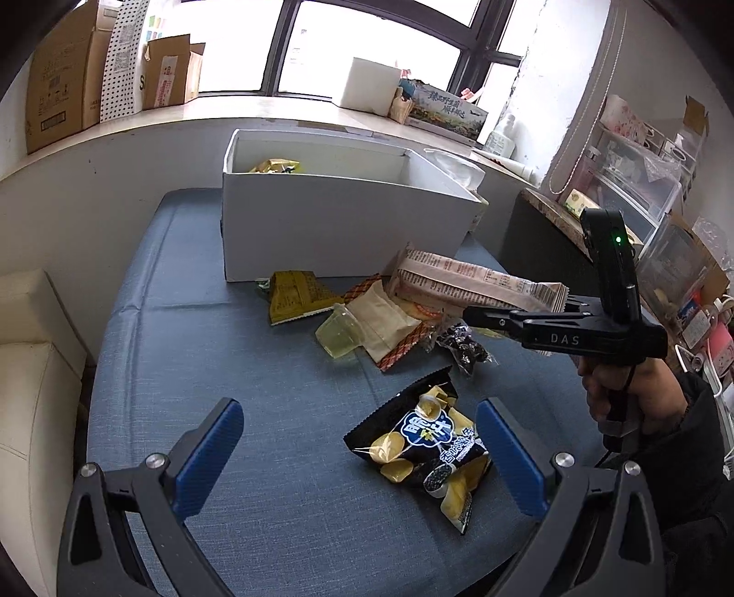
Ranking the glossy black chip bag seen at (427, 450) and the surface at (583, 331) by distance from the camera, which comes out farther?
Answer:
The glossy black chip bag seen at (427, 450)
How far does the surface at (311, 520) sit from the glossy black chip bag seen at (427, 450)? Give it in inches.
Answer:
3.7 inches
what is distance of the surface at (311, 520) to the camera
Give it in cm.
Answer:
15.1 centimeters
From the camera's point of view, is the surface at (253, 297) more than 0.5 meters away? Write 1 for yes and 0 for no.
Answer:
0
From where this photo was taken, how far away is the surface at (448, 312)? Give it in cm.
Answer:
24.8 centimeters
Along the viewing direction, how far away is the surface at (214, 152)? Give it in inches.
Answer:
14.7 inches
